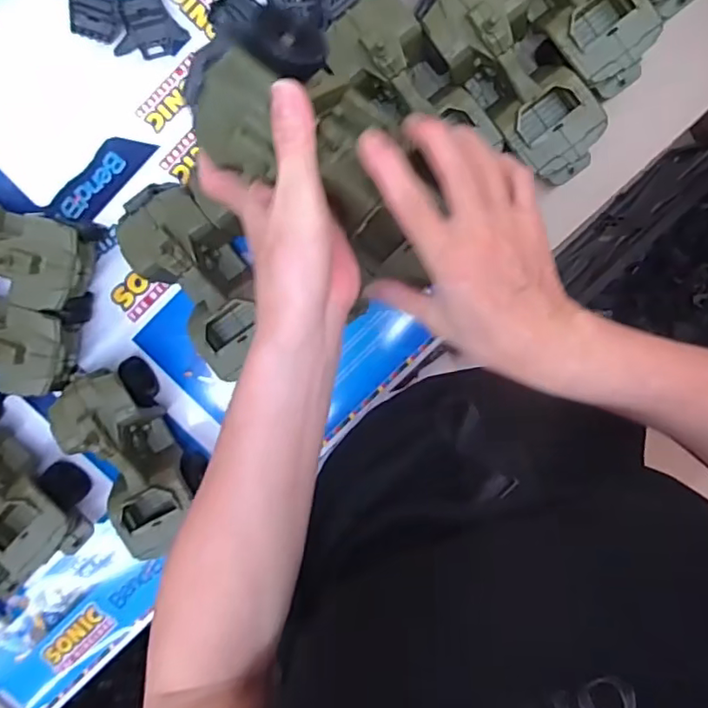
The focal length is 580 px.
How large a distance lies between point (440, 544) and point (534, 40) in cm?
42.9

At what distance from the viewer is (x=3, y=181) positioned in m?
0.566

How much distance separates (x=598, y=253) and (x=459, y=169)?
841 mm

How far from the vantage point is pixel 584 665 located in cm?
20.3

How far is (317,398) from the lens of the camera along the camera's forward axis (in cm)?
31.1

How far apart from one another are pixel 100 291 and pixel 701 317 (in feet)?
3.171

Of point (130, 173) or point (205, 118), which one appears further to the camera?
point (130, 173)

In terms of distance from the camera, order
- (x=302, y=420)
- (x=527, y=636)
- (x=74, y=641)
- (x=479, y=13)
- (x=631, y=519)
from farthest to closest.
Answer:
(x=74, y=641) > (x=479, y=13) > (x=302, y=420) > (x=631, y=519) > (x=527, y=636)

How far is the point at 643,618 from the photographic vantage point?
0.706 ft

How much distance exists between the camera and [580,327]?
0.307m

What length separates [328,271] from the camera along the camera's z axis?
11.54 inches

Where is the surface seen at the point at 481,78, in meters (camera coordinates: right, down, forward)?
(0.113, -0.244, 0.480)

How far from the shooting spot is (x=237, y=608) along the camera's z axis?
1.051ft

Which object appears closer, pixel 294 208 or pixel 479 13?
pixel 294 208

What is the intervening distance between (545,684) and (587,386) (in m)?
0.157

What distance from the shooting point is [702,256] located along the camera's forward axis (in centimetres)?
97.3

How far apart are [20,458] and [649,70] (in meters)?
1.296

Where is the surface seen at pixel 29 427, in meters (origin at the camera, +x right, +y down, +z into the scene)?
(-0.320, 0.069, 0.606)

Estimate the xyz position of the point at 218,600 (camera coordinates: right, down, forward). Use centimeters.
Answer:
(-6.9, 12.5, 31.9)

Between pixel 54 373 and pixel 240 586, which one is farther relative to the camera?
pixel 54 373

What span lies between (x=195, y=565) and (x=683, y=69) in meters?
1.300

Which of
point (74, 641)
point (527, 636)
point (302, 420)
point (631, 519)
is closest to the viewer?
point (527, 636)

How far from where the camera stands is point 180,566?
0.323 meters
